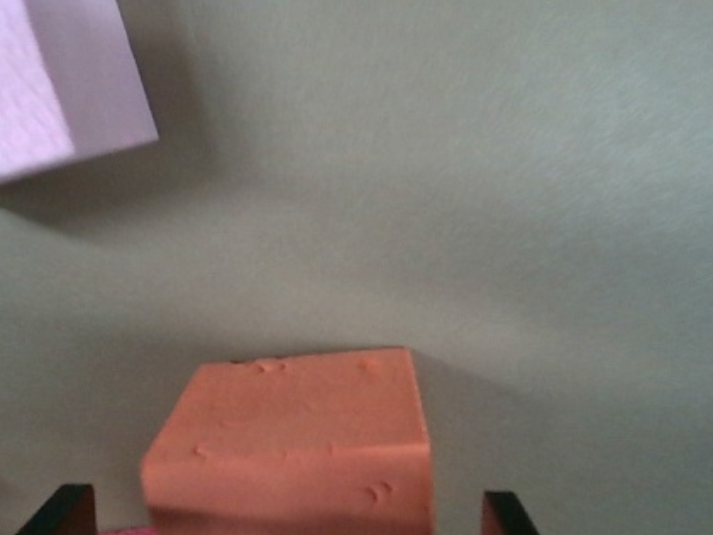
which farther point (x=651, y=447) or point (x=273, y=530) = point (x=651, y=447)
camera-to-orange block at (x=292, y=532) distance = 139 mm
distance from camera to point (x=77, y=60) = 132 mm
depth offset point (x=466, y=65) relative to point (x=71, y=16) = 41 mm
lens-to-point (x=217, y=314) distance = 190 mm
